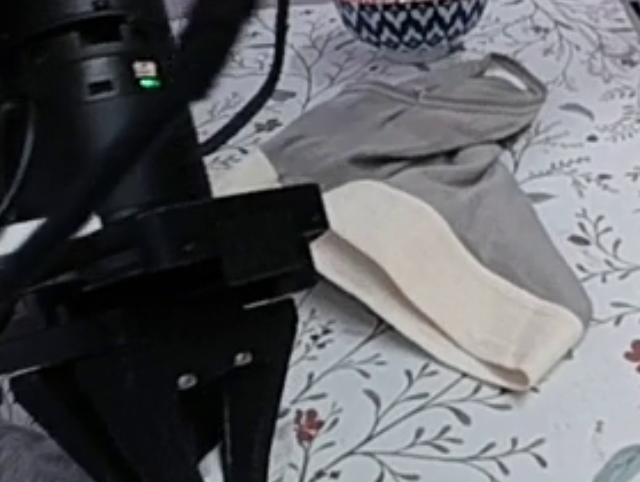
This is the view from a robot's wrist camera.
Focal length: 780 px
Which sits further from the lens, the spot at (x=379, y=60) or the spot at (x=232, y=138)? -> spot at (x=379, y=60)
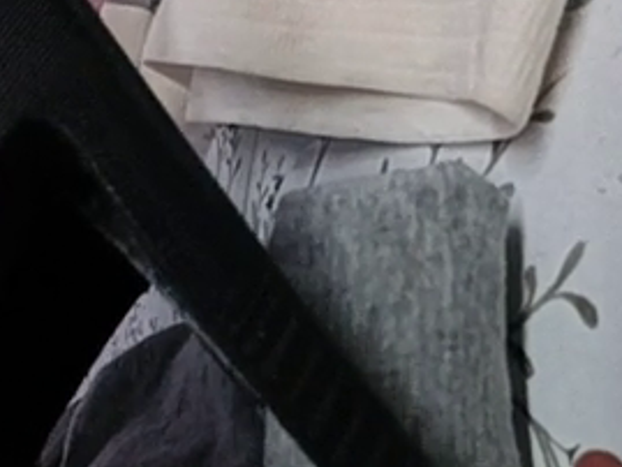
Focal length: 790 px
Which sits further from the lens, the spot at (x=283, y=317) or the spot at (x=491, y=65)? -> spot at (x=491, y=65)
